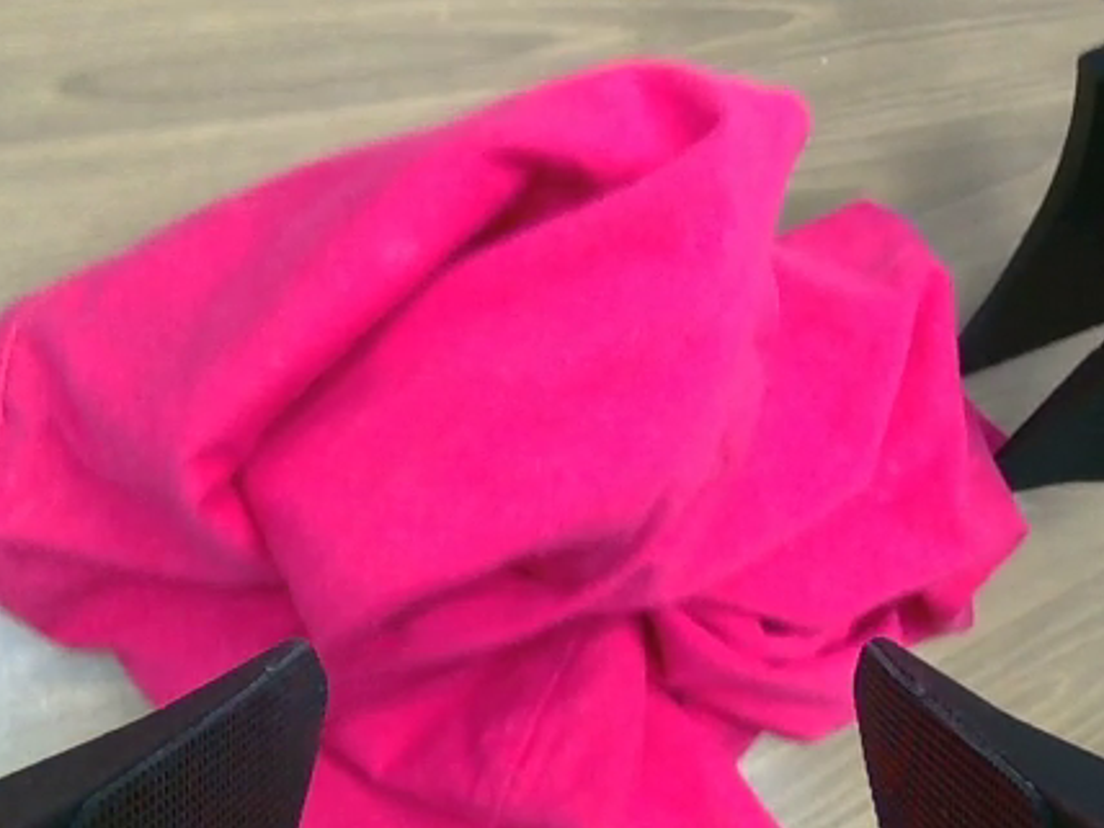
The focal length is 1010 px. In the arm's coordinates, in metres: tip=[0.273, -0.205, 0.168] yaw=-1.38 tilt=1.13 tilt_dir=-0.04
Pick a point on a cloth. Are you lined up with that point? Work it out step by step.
Cloth: at (483, 406)
Where the gripper would land if lowered straight down: (384, 699)
Offset right in the image: about -0.003 m
Offset up in the image: about 0.054 m
Image right, in the arm's axes = (cos(yaw), sin(yaw)) = (cos(-1.38), sin(-1.38)) = (0.190, -0.982)
Image up, in the arm's axes = (-sin(yaw), cos(yaw)) = (0.982, 0.190)
Move = offset right * image right + offset up * image up = -0.003 * (0.190, -0.982) + 0.054 * (0.982, 0.190) = (0.052, 0.013) m
Goal = tip + move = (0.273, -0.205) + (0.052, 0.013) = (0.325, -0.192) m
Length of the move = sqrt(0.052^2 + 0.013^2) = 0.054 m
Lined up (within 0.02 m)? 0.054 >= 0.02, so no
